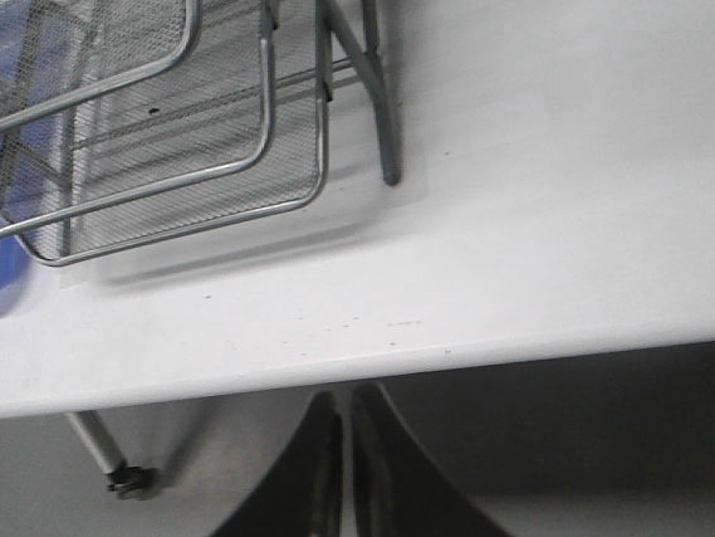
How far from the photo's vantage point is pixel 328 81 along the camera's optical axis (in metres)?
0.343

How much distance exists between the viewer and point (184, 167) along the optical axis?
1.534 feet

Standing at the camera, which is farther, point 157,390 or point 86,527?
point 86,527

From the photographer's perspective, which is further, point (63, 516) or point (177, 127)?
point (63, 516)

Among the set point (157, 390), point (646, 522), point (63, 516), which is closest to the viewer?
point (157, 390)

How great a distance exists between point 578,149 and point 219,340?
0.815 feet

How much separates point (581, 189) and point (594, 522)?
2.525ft

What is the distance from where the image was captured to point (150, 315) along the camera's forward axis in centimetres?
43.9

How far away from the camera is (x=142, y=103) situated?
0.511 meters

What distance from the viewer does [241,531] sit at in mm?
70

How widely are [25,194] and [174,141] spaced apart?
114mm

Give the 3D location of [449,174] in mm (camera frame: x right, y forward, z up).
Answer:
(56, 377, 57)

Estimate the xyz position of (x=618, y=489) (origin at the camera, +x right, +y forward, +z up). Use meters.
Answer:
(0.386, 0.937, -0.327)

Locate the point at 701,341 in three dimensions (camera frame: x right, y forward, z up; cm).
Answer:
(16.4, 30.2, -3.5)

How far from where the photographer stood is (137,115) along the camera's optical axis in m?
0.509

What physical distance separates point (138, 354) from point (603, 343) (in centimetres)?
30.0

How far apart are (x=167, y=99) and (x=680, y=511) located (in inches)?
34.34

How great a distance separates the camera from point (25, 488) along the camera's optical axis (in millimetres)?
1501

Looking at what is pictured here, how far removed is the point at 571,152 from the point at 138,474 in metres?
1.267

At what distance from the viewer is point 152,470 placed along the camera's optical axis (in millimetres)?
1358

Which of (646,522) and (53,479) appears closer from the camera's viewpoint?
(646,522)

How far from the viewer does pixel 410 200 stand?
0.382 meters

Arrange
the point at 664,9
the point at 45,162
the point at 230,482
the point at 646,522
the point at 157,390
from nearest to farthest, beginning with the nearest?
the point at 664,9 → the point at 157,390 → the point at 45,162 → the point at 646,522 → the point at 230,482
